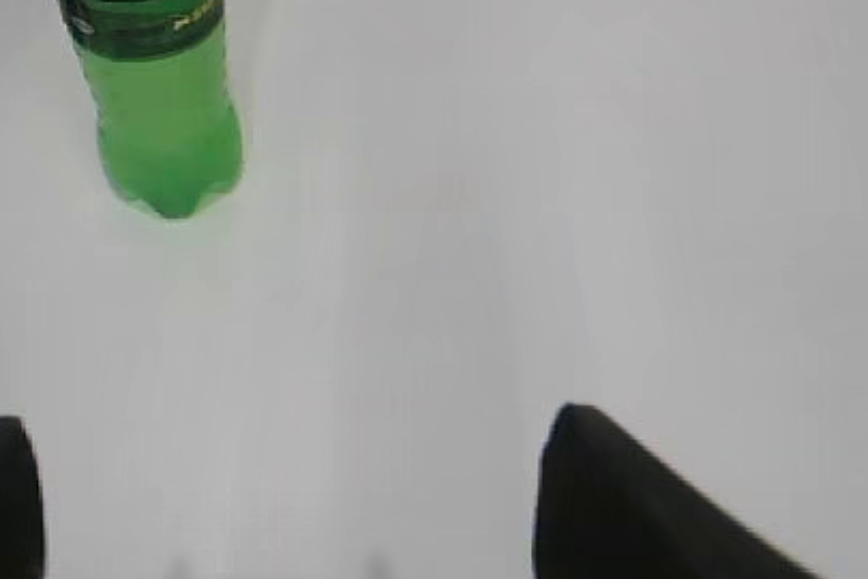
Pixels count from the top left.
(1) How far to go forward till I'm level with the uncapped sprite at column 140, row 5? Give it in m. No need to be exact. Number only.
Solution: 0.26
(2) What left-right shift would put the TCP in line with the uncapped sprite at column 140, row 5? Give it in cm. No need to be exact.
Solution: left by 5
